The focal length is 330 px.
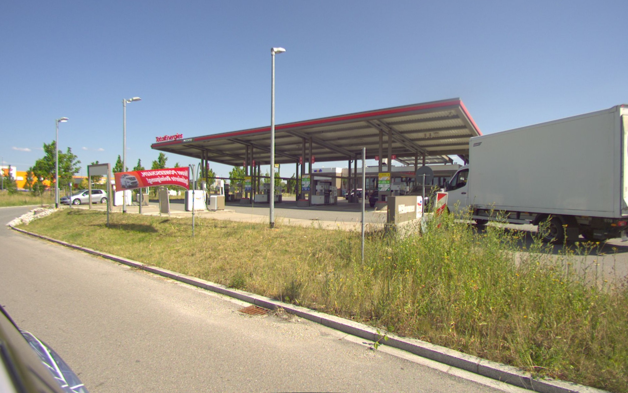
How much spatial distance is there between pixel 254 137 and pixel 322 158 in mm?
10293

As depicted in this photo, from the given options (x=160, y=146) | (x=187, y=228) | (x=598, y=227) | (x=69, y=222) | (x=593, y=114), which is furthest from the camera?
(x=160, y=146)

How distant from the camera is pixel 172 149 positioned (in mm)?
37539

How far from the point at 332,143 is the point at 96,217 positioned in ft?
65.6

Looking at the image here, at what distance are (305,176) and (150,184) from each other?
16.7 metres

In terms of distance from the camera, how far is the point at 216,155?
123 ft

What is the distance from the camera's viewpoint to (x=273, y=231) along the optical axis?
8.92 metres

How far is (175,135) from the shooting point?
33547 mm

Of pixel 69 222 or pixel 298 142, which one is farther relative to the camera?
pixel 298 142

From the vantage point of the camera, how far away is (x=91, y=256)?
8585 millimetres

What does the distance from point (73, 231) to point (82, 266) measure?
7.16m

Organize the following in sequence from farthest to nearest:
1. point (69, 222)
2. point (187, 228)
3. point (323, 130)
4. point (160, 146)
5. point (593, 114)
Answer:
point (160, 146), point (323, 130), point (69, 222), point (187, 228), point (593, 114)

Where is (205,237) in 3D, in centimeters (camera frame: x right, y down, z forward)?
(-292, 116, 921)

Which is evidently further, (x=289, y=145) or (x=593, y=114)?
(x=289, y=145)

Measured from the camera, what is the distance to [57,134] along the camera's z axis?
19059 millimetres

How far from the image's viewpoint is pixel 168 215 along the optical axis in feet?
43.7

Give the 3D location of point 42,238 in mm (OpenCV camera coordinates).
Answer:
(-10117, 1587, 12353)

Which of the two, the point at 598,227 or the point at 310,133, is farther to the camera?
the point at 310,133

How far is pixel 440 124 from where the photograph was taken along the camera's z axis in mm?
22219

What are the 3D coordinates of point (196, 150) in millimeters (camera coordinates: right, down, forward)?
(-12208, -4713, 35337)

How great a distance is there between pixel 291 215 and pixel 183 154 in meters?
26.4

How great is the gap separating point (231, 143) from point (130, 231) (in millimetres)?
19842

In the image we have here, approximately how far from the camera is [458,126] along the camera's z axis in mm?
22397
